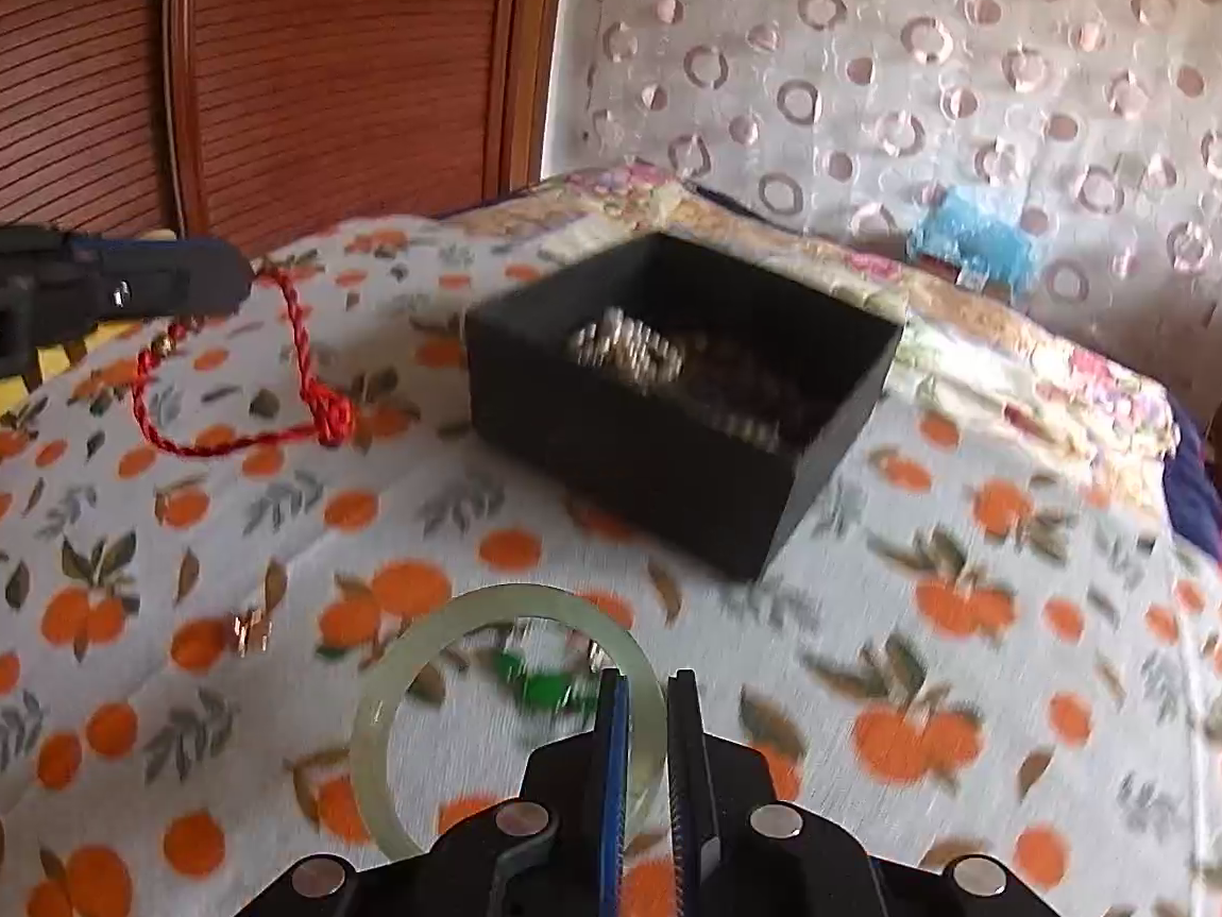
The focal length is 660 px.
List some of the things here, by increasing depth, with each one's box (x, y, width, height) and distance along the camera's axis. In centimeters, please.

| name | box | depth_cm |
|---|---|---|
| small gold jewelry piece | [230, 607, 41, 50] | 17.8 |
| green beaded bracelet | [493, 649, 104, 66] | 17.8 |
| black open box | [464, 234, 437, 345] | 19.6 |

